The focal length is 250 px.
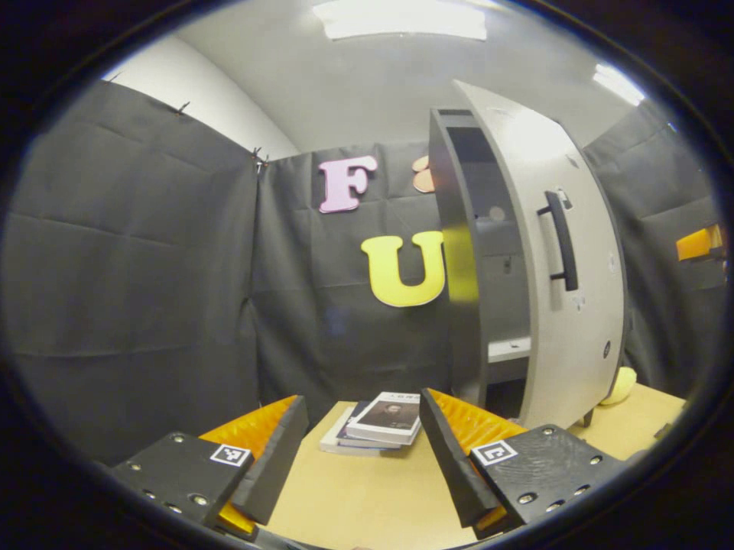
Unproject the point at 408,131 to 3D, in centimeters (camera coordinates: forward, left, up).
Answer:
(232.7, -49.1, 188.1)

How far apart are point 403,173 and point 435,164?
1.452 ft

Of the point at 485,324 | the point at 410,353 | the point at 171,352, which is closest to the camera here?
the point at 485,324

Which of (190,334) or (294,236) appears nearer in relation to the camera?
(190,334)

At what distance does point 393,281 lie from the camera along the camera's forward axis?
95.7cm

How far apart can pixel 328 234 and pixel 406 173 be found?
507 millimetres

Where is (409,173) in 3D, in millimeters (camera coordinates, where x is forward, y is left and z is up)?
(1074, -207, 559)

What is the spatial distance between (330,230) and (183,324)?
29.25 inches

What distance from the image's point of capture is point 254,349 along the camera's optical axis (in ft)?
3.013

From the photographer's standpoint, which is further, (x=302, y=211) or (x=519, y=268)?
(x=302, y=211)

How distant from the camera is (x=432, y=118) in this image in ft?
1.680

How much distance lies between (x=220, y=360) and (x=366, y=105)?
103.38 inches

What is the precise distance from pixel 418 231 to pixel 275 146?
6.365ft

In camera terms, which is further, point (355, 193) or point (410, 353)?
point (355, 193)

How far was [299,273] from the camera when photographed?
39.78 inches

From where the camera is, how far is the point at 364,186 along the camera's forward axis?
1.080 meters

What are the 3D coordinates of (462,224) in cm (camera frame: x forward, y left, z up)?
(48.4, -20.4, 12.1)

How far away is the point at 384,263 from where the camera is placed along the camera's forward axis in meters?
0.980

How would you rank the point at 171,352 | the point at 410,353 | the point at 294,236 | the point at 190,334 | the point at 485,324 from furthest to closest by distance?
the point at 294,236, the point at 410,353, the point at 190,334, the point at 171,352, the point at 485,324

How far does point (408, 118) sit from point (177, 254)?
8.455 feet

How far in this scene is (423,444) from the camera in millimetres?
525

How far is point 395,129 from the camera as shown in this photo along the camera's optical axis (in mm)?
2299

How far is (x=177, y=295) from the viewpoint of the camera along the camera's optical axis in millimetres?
630
